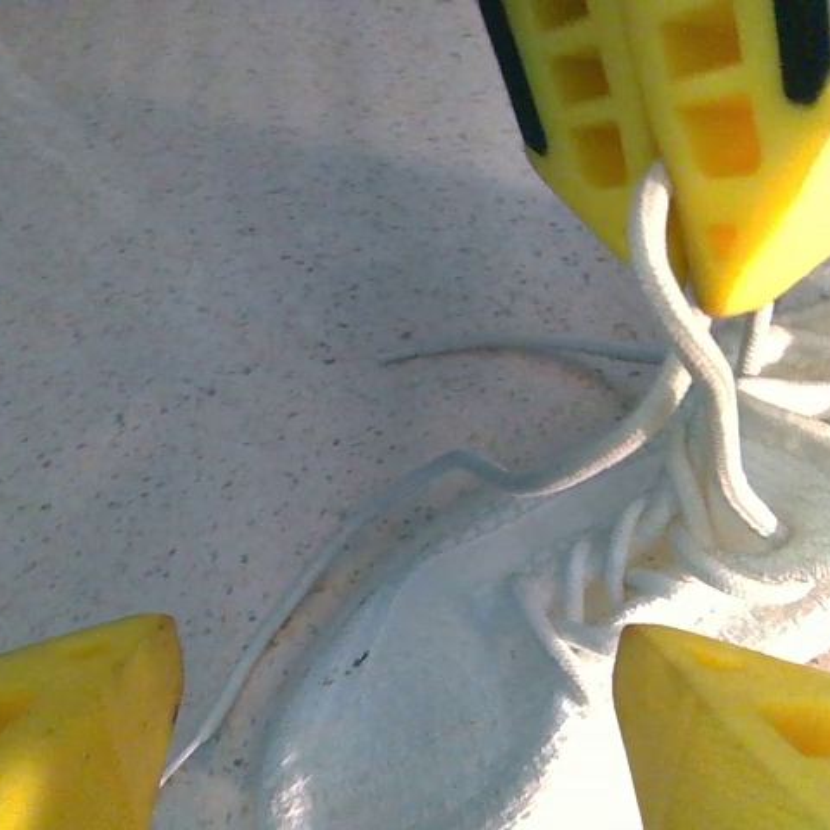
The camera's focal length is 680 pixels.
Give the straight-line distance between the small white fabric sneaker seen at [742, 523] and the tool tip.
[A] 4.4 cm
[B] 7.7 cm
B
